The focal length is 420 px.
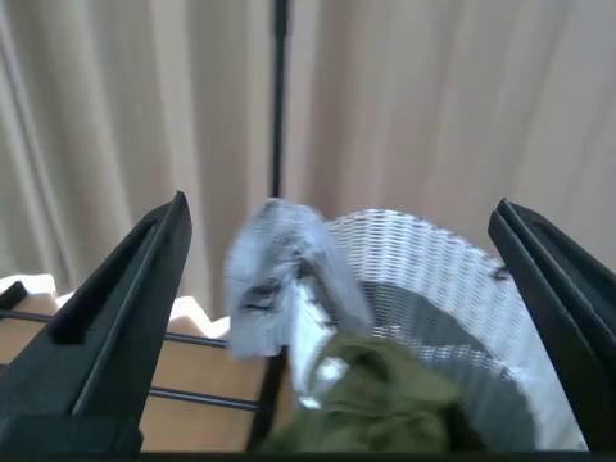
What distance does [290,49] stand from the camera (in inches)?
29.75

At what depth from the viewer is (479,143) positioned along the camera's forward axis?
818 mm

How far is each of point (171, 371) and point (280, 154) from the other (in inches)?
20.42

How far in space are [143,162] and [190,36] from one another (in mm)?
271

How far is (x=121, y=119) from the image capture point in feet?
2.70

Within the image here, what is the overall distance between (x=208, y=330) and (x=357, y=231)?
18.39 inches

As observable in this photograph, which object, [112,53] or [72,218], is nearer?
[112,53]

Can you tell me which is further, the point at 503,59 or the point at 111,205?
the point at 111,205

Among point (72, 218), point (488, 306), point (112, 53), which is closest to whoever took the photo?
point (488, 306)

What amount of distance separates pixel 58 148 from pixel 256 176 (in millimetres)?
401

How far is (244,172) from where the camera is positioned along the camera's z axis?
0.89 metres

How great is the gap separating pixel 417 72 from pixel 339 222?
31.2 centimetres

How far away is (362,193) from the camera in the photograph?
0.90m

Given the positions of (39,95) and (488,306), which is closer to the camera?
(488,306)

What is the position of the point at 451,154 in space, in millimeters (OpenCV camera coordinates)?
(290, -154, 837)

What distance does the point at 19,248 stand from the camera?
96.8 centimetres

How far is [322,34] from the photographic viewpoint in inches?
29.16

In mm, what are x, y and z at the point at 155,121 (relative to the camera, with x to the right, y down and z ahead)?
(-297, -215, 815)

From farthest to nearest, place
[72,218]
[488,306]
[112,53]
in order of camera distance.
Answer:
1. [72,218]
2. [112,53]
3. [488,306]

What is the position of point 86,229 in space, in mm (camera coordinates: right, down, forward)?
(-501, -4, 944)

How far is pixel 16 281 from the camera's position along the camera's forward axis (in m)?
1.01

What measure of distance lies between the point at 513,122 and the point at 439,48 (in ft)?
0.68

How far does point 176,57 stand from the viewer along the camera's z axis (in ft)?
2.53
